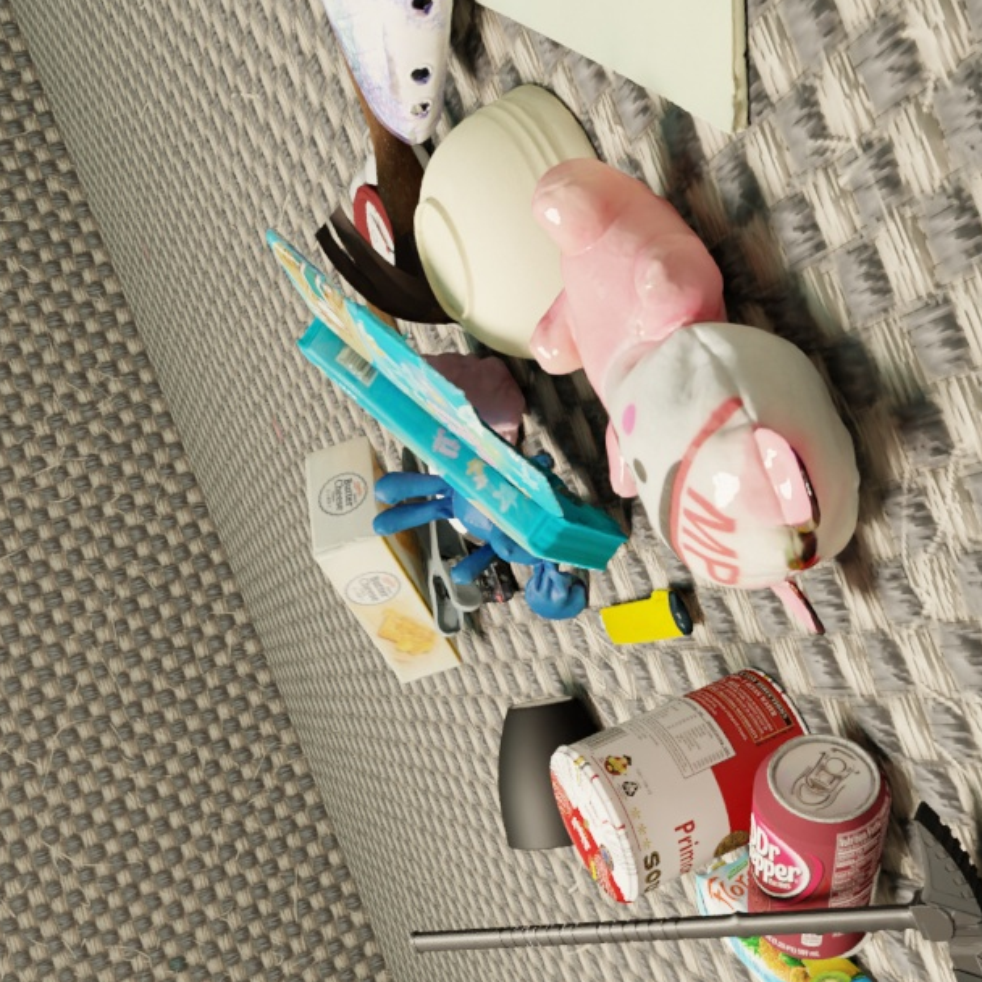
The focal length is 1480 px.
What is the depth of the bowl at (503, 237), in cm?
80.4
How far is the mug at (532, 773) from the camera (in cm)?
110.0
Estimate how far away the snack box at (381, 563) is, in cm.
122.5
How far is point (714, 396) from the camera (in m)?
0.60
